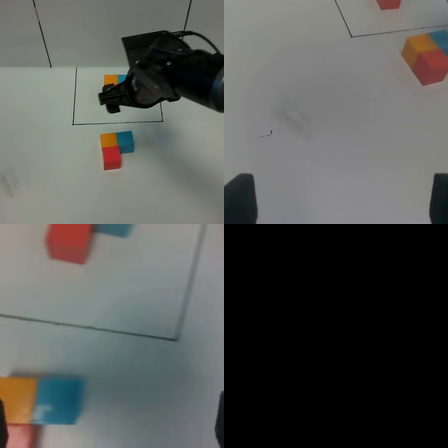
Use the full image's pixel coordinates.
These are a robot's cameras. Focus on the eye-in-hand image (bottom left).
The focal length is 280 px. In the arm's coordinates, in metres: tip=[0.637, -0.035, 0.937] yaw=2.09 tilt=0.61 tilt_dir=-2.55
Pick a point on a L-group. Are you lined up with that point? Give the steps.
L-group: pixel (38, 401)
Where the gripper would land if lowered vertically: (104, 402)
Gap right in the image: about -0.059 m
Gap up in the image: about 0.001 m
Image right, in the arm's axes = (cos(yaw), sin(yaw)) = (cos(2.09), sin(2.09)) = (-0.496, 0.868)
Image up, in the arm's axes = (-sin(yaw), cos(yaw)) = (-0.868, -0.496)
Move = gap right * image right + gap up * image up = -0.059 * (-0.496, 0.868) + 0.001 * (-0.868, -0.496) = (0.028, -0.052) m
Goal = tip + move = (0.637, -0.035) + (0.028, -0.052) = (0.665, -0.087) m
Distance to move = sqrt(0.028^2 + (-0.052)^2) = 0.059 m
Lined up (within 0.02 m)? 0.059 >= 0.02, so no
